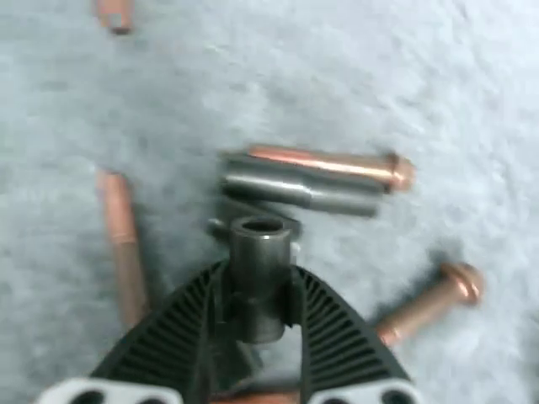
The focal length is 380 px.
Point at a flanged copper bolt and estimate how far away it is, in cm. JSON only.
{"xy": [461, 285], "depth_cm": 15.7}
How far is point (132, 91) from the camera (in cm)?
16.6
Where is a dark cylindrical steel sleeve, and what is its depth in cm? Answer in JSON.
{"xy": [249, 177], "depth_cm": 14.9}
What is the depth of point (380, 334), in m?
0.148
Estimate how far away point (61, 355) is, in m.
0.125
